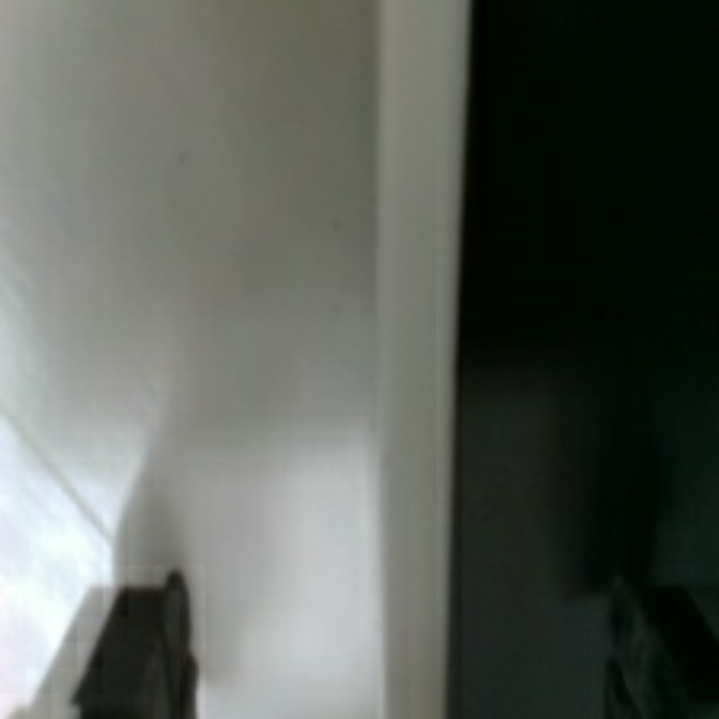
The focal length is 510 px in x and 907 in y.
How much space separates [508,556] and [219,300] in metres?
0.051

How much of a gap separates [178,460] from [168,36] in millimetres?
38

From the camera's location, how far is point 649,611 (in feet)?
0.245

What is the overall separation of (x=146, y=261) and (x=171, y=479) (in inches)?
0.84

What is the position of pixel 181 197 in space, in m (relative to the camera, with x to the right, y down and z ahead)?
(-0.027, -0.013, 0.075)

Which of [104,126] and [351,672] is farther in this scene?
[351,672]

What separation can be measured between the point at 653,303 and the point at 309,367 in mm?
53

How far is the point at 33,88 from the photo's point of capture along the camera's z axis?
71mm

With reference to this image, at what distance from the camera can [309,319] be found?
79mm

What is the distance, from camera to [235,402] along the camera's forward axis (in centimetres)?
8.2

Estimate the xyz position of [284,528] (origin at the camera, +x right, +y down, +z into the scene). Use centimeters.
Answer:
(-1.4, 1.7, 8.7)

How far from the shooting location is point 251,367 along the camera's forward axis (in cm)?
8.1

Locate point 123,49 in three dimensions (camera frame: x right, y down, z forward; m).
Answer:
(-0.033, -0.023, 0.070)

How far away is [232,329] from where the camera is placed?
79mm

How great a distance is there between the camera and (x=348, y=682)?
9.5cm

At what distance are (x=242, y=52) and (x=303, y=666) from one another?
6.1 centimetres

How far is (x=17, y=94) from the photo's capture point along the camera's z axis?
71 mm

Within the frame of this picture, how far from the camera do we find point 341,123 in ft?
0.238
